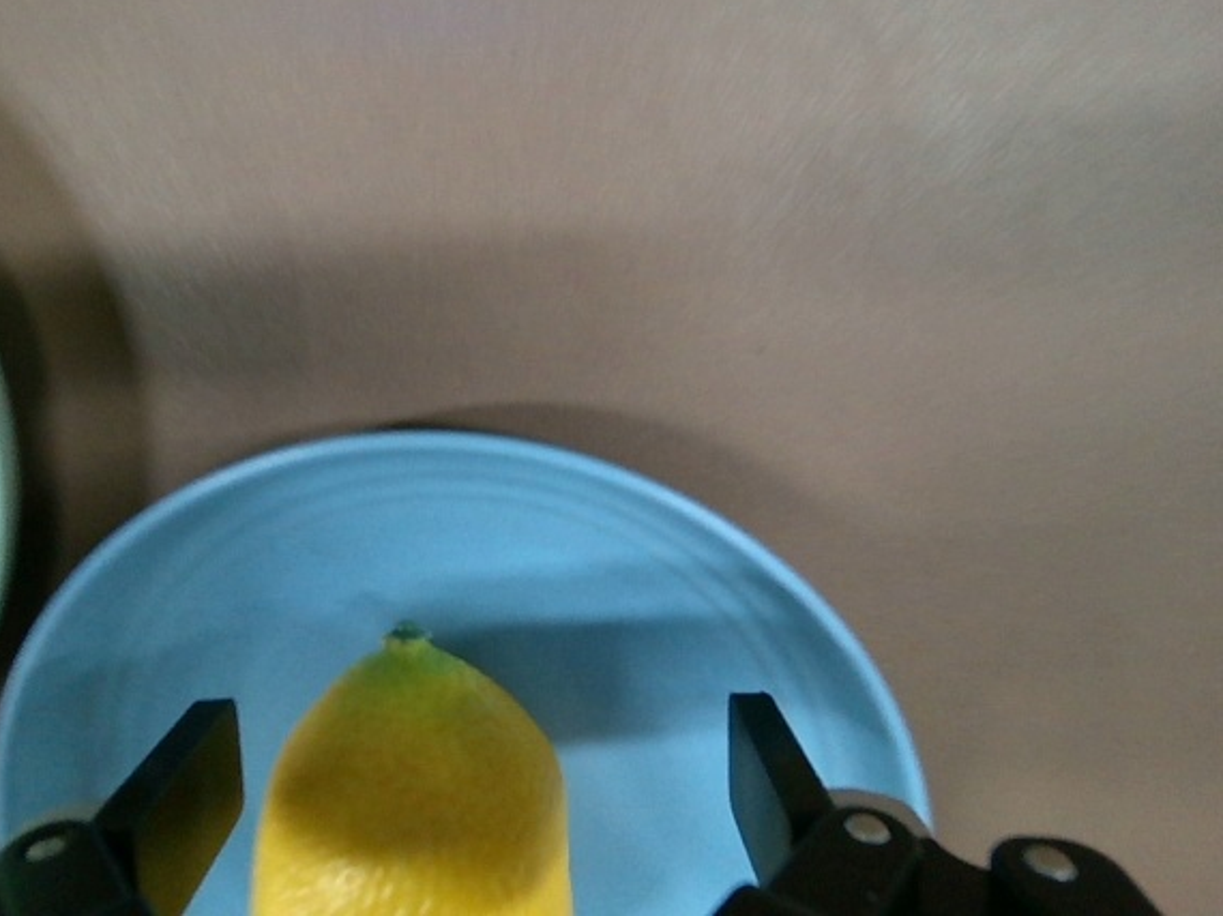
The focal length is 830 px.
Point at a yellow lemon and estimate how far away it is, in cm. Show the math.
Pixel: (419, 786)
Edge pixels: (275, 770), (561, 770)
Size in pixels = 561 - 275 = 286 px
True size ≈ 5.2 cm
Distance from the camera = focal length × true size / size in pixels = 830 × 5.2 / 286 = 15.1 cm
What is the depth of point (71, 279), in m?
0.173
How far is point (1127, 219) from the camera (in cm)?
15.9
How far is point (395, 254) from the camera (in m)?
0.168
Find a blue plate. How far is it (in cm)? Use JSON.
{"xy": [709, 595], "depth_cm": 16.6}
